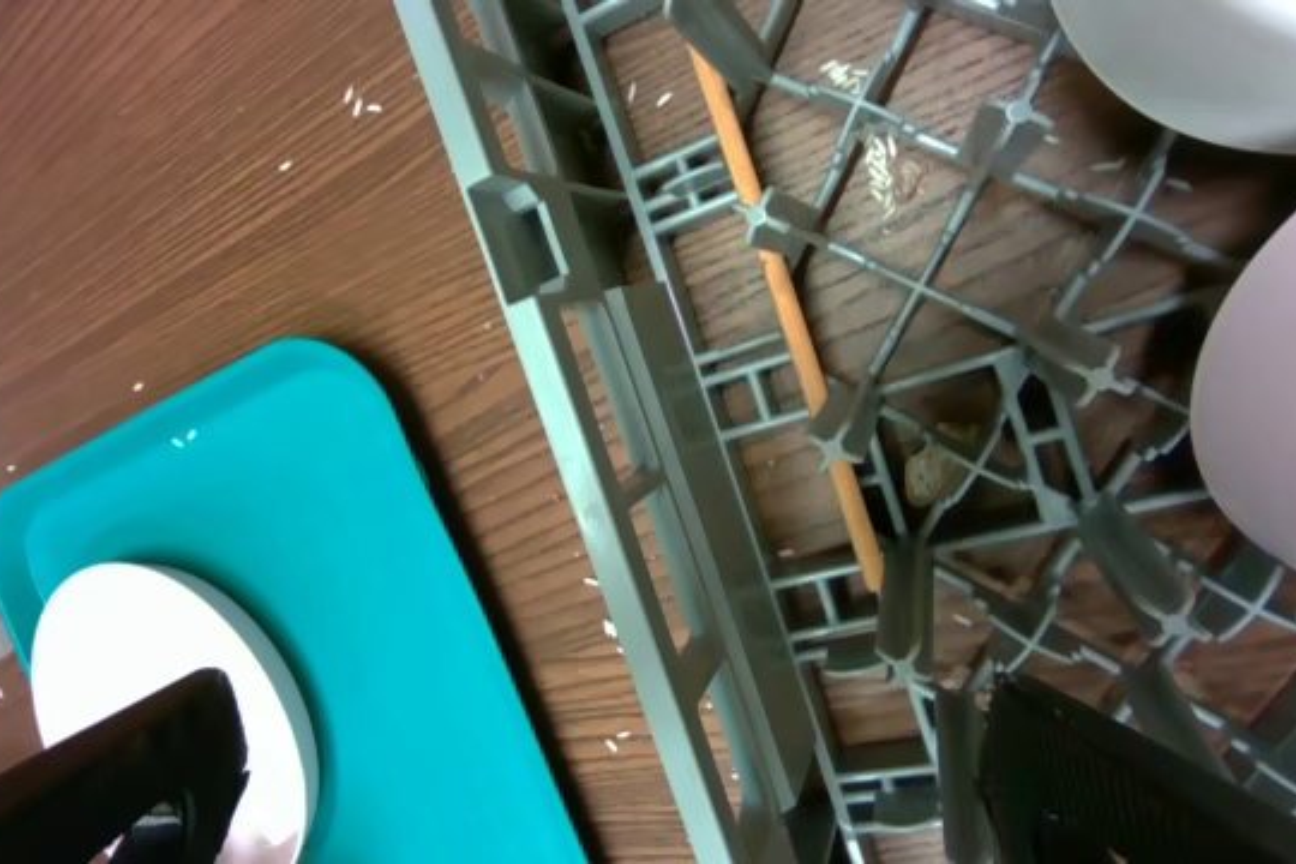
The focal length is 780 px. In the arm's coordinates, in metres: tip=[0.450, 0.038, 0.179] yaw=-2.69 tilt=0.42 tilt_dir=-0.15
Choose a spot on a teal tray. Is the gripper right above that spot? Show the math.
Teal tray: at (250, 488)
Spot straight below the gripper: (801, 433)
Error right in the image: about -0.249 m
Error up in the image: about -0.046 m
Image right, in the arm's axes = (cos(yaw), sin(yaw)) = (cos(-2.69), sin(-2.69)) = (-0.900, -0.436)
Image up, in the arm's axes = (-sin(yaw), cos(yaw)) = (0.436, -0.900)
Move = error right * image right + error up * image up = -0.249 * (-0.900, -0.436) + (-0.046) * (0.436, -0.900) = (0.204, 0.150) m
Target = tip + move = (0.450, 0.038) + (0.204, 0.150) = (0.654, 0.188) m
Distance to move = sqrt(0.204^2 + 0.150^2) = 0.253 m
Lined up (within 0.02 m)? 0.253 >= 0.02, so no
